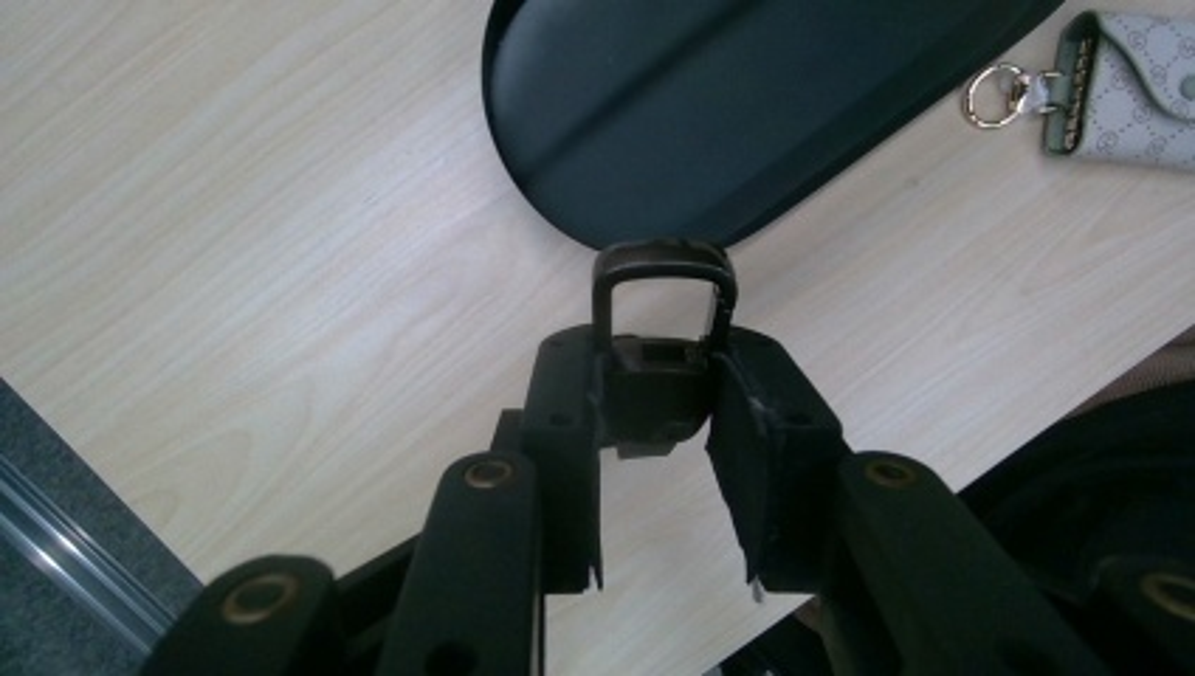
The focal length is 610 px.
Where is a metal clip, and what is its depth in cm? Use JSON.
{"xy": [1027, 91], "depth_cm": 28.6}
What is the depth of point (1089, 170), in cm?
30.1
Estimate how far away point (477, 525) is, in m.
0.063
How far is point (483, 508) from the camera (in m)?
0.066
